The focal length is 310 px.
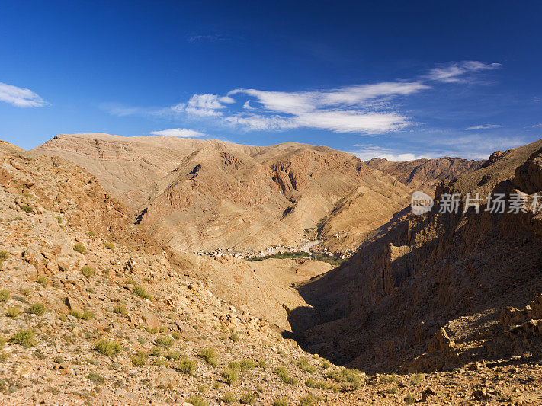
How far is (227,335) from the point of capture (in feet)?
56.2

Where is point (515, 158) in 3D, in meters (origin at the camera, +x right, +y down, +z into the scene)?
(36.87, -6.63, 45.95)

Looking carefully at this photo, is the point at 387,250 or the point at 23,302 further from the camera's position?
the point at 387,250

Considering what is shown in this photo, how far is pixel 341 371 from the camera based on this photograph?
645 inches

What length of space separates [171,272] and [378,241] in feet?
196

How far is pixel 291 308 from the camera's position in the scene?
4473cm

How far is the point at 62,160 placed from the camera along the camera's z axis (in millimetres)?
22025

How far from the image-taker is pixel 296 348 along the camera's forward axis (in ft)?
68.1

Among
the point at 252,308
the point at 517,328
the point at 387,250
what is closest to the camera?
the point at 517,328

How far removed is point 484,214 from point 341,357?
20.3 m

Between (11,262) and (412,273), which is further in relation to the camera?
(412,273)

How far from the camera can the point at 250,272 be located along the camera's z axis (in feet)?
152

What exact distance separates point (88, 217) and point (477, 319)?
24481 millimetres

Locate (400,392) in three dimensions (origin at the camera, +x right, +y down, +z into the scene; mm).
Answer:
(4819, 7055, 11390)

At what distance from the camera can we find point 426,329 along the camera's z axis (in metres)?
22.6

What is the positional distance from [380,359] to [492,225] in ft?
54.7

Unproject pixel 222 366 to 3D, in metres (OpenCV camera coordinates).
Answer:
(-2.09, 7.16, 13.50)

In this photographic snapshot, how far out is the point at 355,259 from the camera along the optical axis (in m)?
66.4

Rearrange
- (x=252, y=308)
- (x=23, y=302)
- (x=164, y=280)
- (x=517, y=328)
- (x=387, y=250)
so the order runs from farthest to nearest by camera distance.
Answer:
(x=387, y=250)
(x=252, y=308)
(x=164, y=280)
(x=517, y=328)
(x=23, y=302)

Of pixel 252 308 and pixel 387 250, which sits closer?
pixel 252 308

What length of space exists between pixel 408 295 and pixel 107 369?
102ft

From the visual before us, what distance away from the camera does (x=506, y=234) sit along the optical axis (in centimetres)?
2584

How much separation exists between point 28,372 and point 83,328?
3085mm
